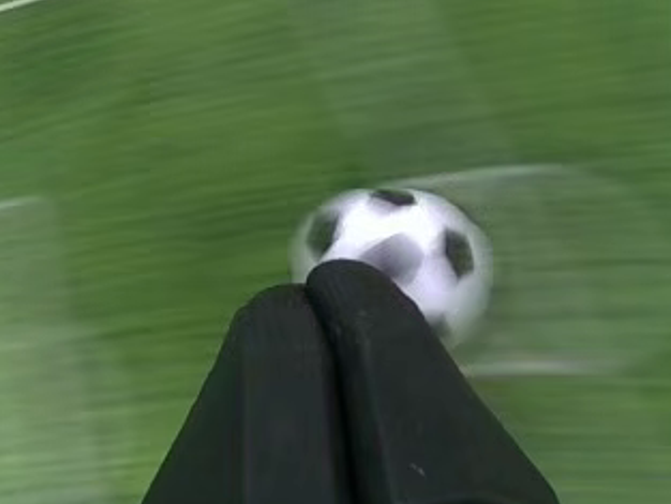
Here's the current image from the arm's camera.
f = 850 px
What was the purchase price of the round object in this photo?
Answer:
The purchase price cannot be determined from the photo.
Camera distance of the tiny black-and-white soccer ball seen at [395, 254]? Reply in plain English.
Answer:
Measured from the camera, the tiny black-and-white soccer ball seen at [395, 254] is 12.1 cm away.
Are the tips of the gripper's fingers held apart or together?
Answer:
The tips of the fingers are held together.
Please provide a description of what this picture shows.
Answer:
The picture is a blurred view of a black-and-white soccer ball on a green surface with pale markings, with black gripper fingers in the foreground.
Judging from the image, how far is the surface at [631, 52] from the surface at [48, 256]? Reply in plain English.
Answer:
distance from the surface at [631, 52] to the surface at [48, 256] is roughly 10.9 cm
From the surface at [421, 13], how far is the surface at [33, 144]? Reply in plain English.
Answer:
The Euclidean distance from the surface at [421, 13] to the surface at [33, 144] measures 7.8 cm.
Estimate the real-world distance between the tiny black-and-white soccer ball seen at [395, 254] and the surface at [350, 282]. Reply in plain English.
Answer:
Straight-line distance, the tiny black-and-white soccer ball seen at [395, 254] to the surface at [350, 282]: 3.4 cm.
